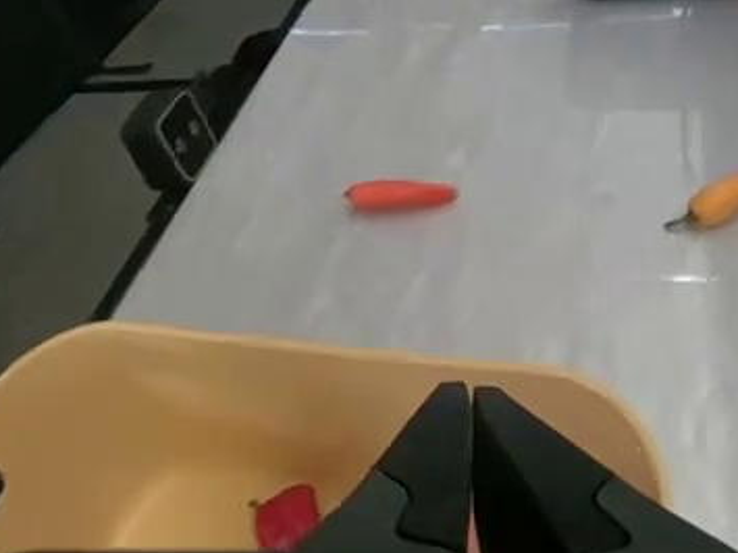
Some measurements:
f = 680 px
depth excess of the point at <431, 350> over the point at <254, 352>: 8.6 centimeters
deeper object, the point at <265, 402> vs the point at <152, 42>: The point at <152, 42>
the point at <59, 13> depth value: 240.3 centimeters
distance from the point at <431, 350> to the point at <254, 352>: 10.7 centimeters
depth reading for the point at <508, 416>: 9.0 centimeters
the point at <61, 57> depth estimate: 241.8 centimeters
